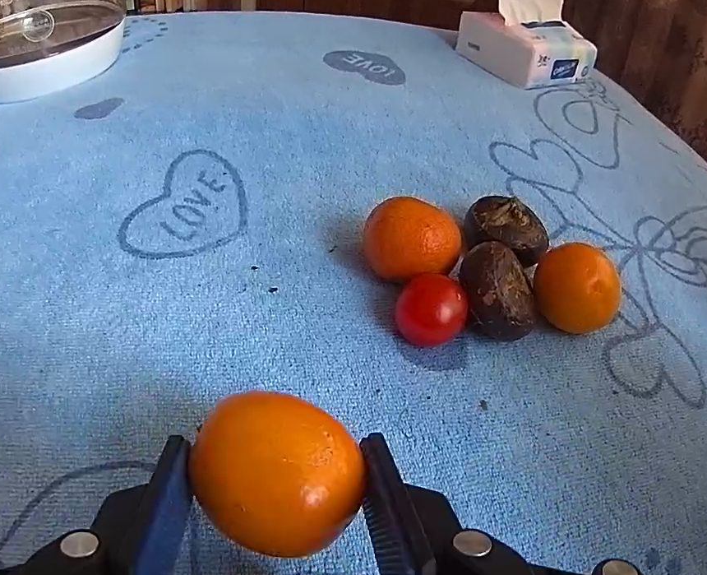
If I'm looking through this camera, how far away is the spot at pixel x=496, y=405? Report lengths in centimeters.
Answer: 17.8 centimeters.
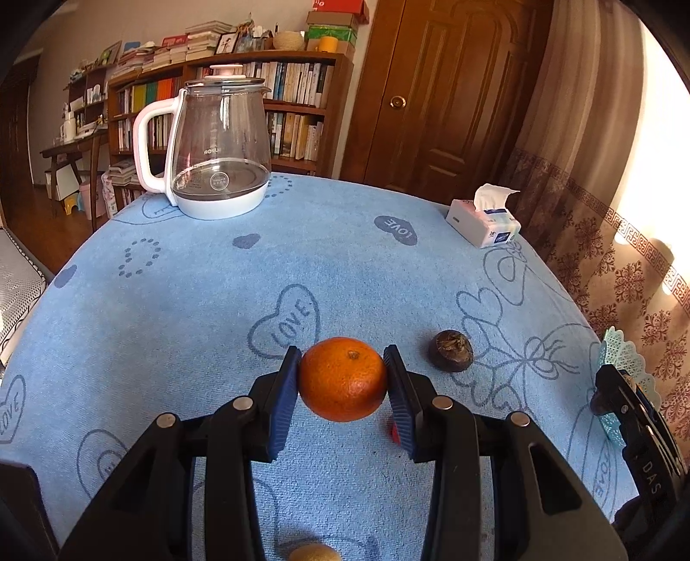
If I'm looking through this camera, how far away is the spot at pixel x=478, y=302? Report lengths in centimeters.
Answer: 29.0 centimeters.
